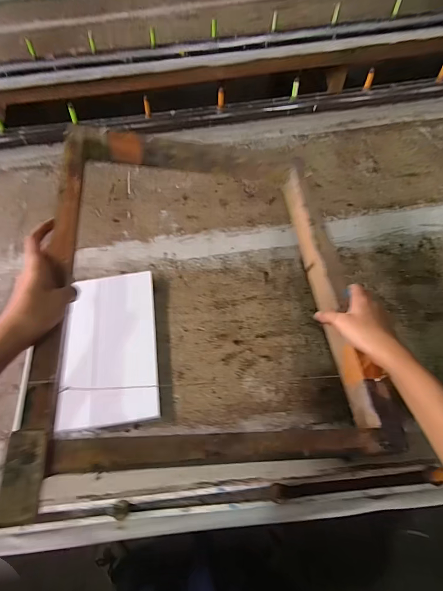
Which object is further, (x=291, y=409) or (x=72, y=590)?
(x=72, y=590)

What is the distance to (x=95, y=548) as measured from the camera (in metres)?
0.893

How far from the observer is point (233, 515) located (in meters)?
0.352

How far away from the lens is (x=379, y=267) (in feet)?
2.071

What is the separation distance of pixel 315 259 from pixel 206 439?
1.054 ft

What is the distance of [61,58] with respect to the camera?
1.057 meters

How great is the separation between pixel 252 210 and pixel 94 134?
1.124ft

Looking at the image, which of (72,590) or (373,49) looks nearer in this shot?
(72,590)

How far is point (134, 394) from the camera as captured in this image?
1.480ft

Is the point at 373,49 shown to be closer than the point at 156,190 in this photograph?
No

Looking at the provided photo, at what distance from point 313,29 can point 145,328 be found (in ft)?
3.869

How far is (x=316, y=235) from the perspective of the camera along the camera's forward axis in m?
0.518

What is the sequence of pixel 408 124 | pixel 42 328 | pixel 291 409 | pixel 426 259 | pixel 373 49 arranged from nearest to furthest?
pixel 42 328, pixel 291 409, pixel 426 259, pixel 408 124, pixel 373 49

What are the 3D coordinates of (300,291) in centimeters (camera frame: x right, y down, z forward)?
(13.7, 0.0, 59.1)

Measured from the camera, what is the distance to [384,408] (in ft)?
1.209

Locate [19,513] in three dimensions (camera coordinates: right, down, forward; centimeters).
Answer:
(-15.5, 16.7, 20.5)

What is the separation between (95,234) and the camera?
2.144 feet

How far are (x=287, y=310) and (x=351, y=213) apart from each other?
0.286m

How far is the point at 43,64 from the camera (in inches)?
41.34

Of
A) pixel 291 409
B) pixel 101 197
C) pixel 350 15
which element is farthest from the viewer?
pixel 350 15

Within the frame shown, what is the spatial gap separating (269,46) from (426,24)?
47.8cm

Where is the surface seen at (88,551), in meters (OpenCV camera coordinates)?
(-0.428, 0.828, 0.876)

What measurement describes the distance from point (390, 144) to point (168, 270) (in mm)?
632
